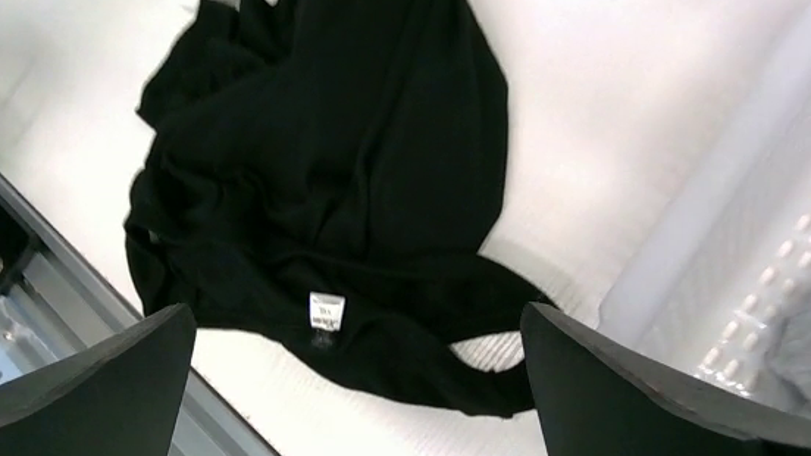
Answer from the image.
claw tip to the black garment at (326, 158) distance: 195 mm.
the white basket at (708, 318) side relative to gripper (left/right): Right.
the grey garment at (797, 356) left-right relation to gripper: Right.
forward reach from the gripper tips to the white basket at (708, 318): 71 mm.
the grey garment at (797, 356) depth along approach from the gripper tips: 39 mm.
